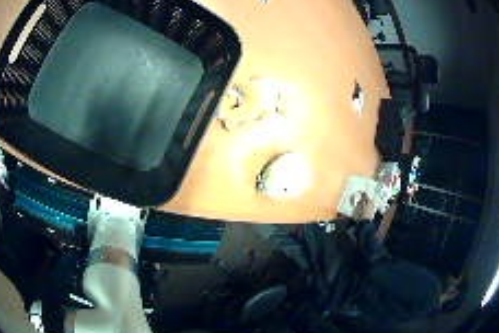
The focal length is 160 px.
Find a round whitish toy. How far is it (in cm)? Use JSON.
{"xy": [283, 174], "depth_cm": 39.8}
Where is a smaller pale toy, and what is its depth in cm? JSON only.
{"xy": [263, 101], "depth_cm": 33.0}
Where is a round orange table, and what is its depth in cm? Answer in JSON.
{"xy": [305, 58], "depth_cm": 50.1}
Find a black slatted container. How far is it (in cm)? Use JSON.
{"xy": [119, 62], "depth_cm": 24.8}
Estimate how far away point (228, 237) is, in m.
1.410
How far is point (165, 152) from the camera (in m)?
0.322
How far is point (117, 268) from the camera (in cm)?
17.7
